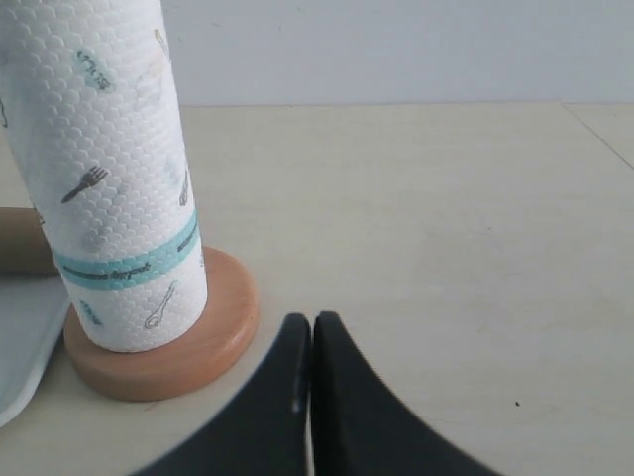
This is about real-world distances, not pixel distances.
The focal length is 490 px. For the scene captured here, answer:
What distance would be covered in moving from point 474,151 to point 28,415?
47.6cm

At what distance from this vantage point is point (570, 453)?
267 mm

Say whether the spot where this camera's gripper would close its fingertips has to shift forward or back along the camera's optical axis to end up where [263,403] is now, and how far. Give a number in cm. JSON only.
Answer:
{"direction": "back", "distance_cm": 4.3}

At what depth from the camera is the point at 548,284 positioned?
37.6 centimetres

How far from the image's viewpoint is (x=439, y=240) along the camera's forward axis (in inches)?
16.57

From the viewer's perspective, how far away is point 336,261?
40.1cm

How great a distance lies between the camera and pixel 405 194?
1.580 ft

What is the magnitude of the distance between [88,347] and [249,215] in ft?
0.62

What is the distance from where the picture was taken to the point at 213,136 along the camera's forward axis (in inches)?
23.41

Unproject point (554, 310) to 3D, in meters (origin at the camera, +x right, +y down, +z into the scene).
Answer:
(0.171, 0.068, 0.353)

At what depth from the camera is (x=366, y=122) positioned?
62.1cm

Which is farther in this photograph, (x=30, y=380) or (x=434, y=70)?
(x=434, y=70)

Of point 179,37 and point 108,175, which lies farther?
point 179,37

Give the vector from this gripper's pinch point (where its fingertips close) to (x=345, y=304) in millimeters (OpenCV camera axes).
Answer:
(22, 33, 240)

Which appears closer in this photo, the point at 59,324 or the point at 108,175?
the point at 108,175

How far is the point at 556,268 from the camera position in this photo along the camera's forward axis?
390 millimetres

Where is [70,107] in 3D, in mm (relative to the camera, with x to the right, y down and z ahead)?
(-99, -44, 199)

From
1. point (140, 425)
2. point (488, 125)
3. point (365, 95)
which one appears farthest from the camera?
point (365, 95)

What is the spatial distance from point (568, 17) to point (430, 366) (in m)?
0.50

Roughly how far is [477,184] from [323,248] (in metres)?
0.19

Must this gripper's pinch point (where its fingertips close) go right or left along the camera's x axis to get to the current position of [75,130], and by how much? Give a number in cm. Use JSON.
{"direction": "left", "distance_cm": 9.9}

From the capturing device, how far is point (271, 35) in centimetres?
61.1

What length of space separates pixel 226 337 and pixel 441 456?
26.0cm

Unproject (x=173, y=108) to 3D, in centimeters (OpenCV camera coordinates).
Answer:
(-6.8, -5.2, 23.5)

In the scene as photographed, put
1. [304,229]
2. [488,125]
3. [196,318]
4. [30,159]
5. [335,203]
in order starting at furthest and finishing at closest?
1. [488,125]
2. [335,203]
3. [304,229]
4. [196,318]
5. [30,159]

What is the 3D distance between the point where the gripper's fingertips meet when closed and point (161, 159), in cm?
14.6

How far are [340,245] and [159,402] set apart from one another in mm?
188
